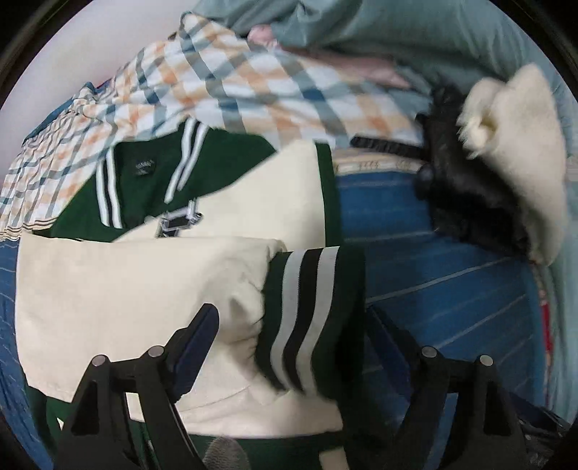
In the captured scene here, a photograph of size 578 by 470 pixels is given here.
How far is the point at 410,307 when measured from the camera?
187 millimetres

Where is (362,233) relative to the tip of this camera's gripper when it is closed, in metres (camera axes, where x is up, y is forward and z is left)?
(0.047, 0.082, -0.071)

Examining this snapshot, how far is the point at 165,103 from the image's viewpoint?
30.3 cm

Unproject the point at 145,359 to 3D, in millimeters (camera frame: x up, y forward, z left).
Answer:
(-44, 64, 56)

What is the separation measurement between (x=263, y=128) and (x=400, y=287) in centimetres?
25.7

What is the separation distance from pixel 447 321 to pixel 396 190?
15.8 cm

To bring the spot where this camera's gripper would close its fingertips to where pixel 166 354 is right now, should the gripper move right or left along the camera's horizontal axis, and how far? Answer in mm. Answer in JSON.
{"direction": "left", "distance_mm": 48}

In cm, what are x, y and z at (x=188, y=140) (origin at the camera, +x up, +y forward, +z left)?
(13.4, 24.0, 13.0)

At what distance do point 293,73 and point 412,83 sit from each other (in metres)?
0.195

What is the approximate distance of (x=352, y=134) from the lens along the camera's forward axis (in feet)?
0.876

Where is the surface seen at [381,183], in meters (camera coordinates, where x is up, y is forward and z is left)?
(0.072, 0.234, -0.105)

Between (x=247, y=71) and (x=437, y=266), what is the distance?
0.412 m

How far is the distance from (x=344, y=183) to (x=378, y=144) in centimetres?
8.3

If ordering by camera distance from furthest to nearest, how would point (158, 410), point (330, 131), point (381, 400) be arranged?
point (330, 131) > point (381, 400) > point (158, 410)

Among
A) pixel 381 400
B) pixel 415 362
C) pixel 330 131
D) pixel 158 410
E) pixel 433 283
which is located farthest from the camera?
pixel 330 131

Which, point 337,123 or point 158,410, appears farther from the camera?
point 337,123

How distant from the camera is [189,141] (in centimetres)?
23.9

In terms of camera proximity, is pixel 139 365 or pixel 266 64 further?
pixel 266 64

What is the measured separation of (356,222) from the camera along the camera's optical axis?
0.710 ft

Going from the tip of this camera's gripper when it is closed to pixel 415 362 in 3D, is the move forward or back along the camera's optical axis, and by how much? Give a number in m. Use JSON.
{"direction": "back", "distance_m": 0.064}

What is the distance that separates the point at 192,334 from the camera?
85mm

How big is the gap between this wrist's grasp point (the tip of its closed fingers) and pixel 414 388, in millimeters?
86

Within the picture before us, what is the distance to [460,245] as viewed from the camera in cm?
21.3

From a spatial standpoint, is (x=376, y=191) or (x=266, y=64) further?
(x=266, y=64)

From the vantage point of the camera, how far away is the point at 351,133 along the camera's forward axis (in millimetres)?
268

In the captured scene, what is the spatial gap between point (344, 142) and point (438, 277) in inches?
7.86

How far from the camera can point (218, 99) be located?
0.292 metres
